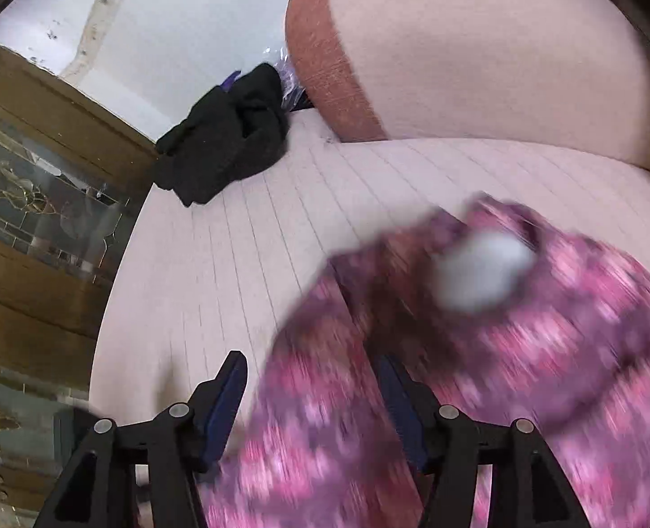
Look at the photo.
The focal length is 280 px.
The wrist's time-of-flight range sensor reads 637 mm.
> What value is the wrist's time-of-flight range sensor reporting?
The sensor is reporting 637 mm.
> What's the straight distance from the crumpled black garment at (227, 136) over to the spot at pixel (220, 133)? I need it in millimetres. No need to be exact.
18
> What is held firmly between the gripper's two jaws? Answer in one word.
Nothing
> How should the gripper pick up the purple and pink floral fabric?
Pinch a loose fold of it gently and lift slowly so it doesn't snag.
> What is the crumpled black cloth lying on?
A pale pink padded surface
